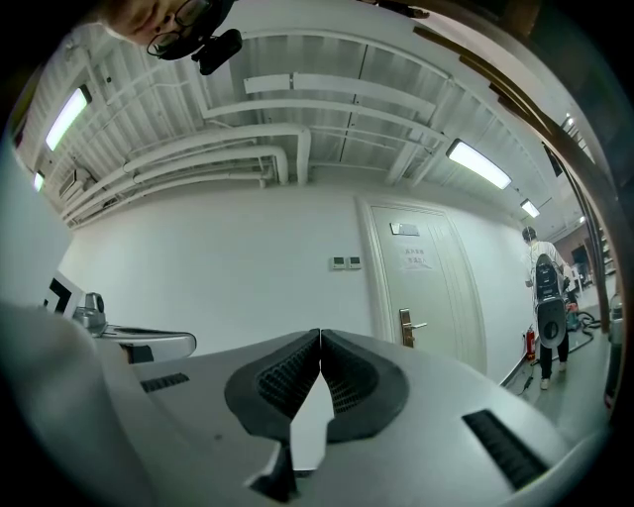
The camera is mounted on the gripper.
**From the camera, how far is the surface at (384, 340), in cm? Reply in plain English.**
It's roughly 82.8 centimeters from the lens.

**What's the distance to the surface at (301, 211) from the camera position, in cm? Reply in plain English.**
About 115.1 centimeters.

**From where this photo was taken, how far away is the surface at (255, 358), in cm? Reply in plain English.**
Somewhere near 6.0 centimeters.

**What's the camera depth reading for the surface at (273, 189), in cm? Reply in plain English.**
About 121.6 centimeters from the camera.

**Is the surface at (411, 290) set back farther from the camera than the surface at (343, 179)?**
no

